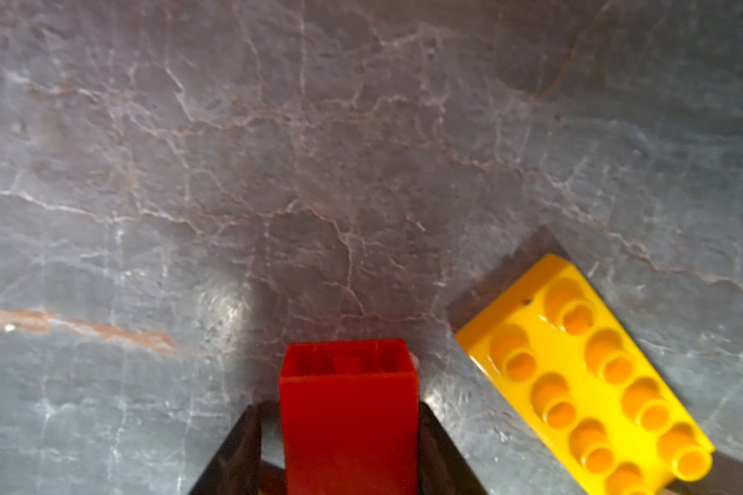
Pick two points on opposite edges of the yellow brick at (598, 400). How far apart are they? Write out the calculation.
True size ≈ 6.6 cm
Edges: (505, 291), (669, 482)
Size in pixels = √((669 − 505)² + (482 − 291)²) = 252 px
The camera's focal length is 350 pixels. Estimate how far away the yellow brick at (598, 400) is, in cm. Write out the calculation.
Distance from the camera = focal length × true size / size in pixels = 350 × 6.6 / 252 = 9.2 cm
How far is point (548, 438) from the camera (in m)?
0.088
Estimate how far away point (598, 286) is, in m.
0.091
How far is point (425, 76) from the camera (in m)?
0.081
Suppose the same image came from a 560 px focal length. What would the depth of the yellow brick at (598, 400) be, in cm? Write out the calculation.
Distance from the camera = focal length × true size / size in pixels = 560 × 6.6 / 252 = 14.7 cm
